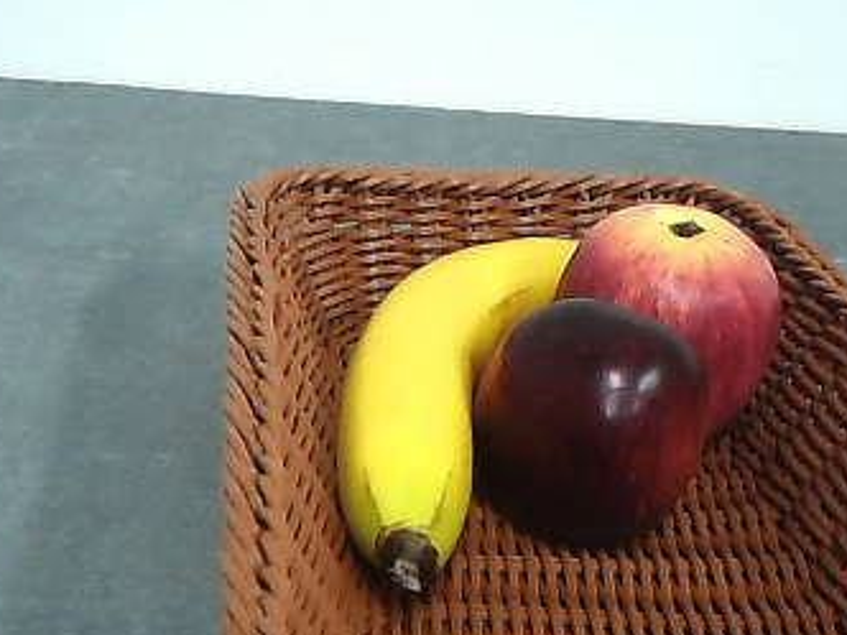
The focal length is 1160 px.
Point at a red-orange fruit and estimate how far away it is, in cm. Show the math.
Position in the image: (682, 286)
Opposite edges: (604, 220), (762, 369)
Size in pixels = sqrt((762 - 604)**2 + (369 - 220)**2) = 217 px
Actual size ~ 6.6 cm
Distance from the camera = focal length * actual size / size in pixels = 1160 * 6.6 / 217 = 35.3 cm
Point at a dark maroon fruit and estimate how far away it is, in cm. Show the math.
Position in the image: (590, 414)
Opposite edges: (526, 526), (650, 320)
Size in pixels = sqrt((650 - 526)**2 + (526 - 320)**2) = 240 px
Actual size ~ 6.5 cm
Distance from the camera = focal length * actual size / size in pixels = 1160 * 6.5 / 240 = 31.4 cm
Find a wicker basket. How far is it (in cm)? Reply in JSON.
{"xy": [279, 498], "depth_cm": 24.3}
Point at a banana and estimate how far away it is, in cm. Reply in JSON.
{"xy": [422, 409], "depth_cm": 30.8}
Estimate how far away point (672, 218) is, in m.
0.361
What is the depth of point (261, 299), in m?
0.326
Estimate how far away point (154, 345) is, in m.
0.433
